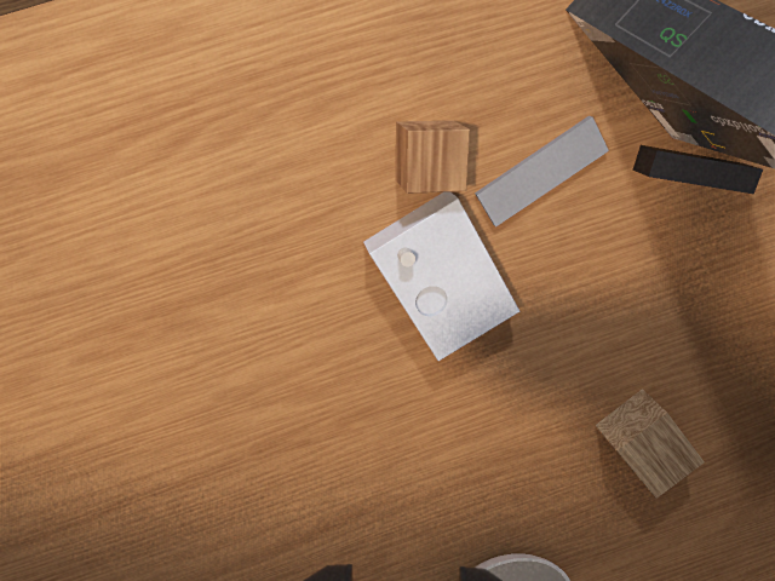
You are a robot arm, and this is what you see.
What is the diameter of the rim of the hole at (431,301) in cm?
around 2.1cm
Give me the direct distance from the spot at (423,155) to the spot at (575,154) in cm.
around 11.1cm
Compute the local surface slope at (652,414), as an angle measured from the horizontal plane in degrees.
around 89 deg
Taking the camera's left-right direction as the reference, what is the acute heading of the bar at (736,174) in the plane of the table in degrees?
around 11 deg
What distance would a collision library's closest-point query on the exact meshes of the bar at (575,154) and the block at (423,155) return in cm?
around 1.9cm
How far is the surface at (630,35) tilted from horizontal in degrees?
around 56 deg
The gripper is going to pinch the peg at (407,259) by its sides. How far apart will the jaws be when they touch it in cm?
around 0.9cm
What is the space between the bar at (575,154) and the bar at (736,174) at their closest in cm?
around 2.4cm
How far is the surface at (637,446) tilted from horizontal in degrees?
around 1 deg
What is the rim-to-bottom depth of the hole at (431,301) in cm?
around 0.4cm
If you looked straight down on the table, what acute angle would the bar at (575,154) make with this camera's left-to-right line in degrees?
around 33 deg
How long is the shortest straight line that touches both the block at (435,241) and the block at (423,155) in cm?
around 0.7cm
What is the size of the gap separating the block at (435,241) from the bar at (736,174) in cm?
around 11.2cm
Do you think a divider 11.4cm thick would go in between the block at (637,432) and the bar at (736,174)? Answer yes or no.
yes
